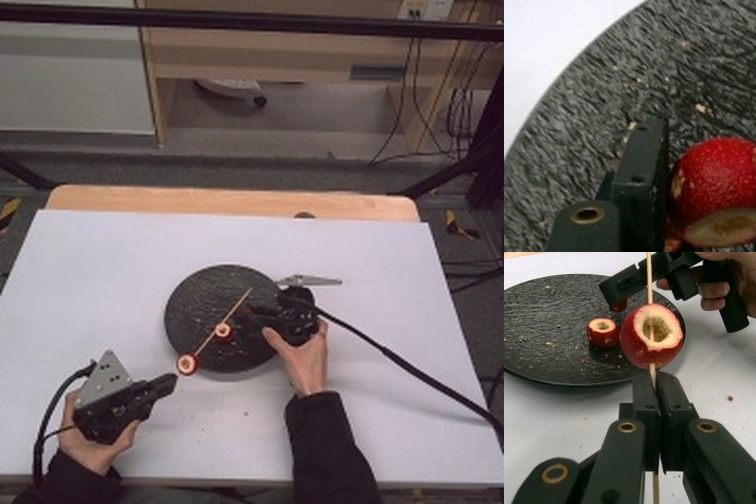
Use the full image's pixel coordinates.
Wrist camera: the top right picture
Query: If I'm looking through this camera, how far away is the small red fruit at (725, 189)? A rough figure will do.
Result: about 85 mm
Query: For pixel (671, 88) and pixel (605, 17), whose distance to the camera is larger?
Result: pixel (605, 17)
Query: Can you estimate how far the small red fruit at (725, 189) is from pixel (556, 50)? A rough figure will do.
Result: about 223 mm
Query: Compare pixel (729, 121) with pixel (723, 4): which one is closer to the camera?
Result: pixel (729, 121)
